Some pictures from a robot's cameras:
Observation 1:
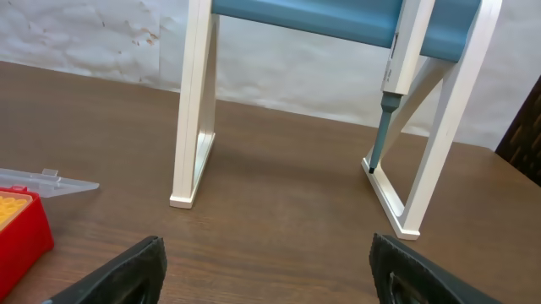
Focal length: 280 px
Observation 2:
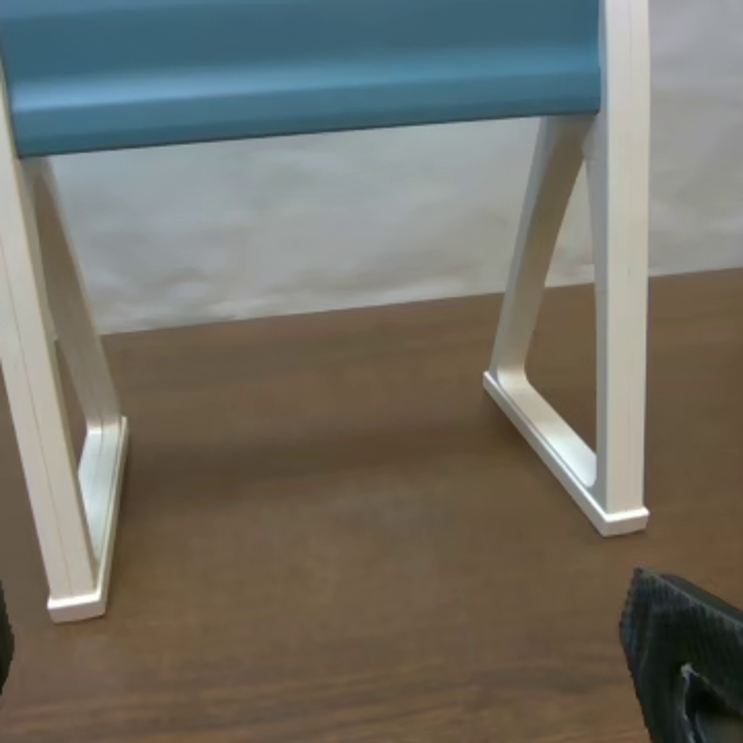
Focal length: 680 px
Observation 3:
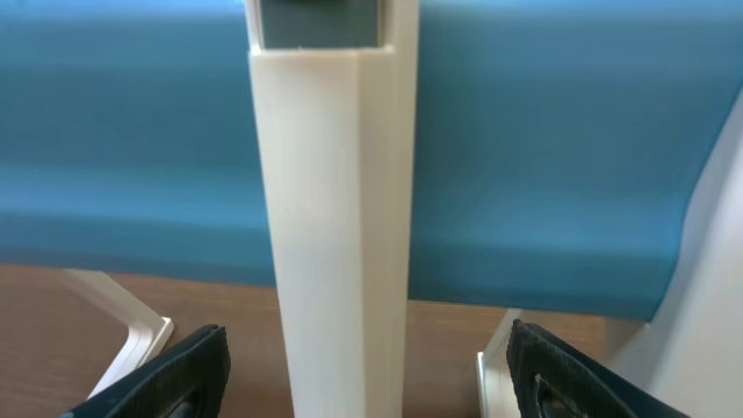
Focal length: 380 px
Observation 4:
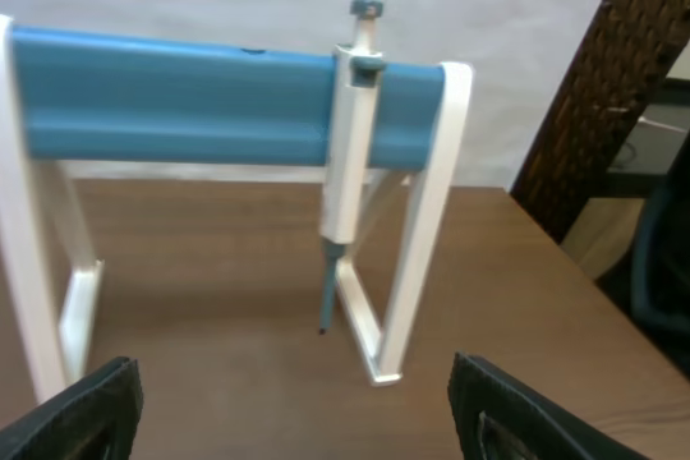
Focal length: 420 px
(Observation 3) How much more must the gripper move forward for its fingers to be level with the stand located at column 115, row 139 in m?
approx. 0.03 m
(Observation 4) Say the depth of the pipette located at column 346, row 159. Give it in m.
approx. 0.27 m
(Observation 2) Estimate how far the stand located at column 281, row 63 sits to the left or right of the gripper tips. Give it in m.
0.02 m to the left
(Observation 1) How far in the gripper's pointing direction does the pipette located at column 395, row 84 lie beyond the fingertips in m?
approx. 0.20 m
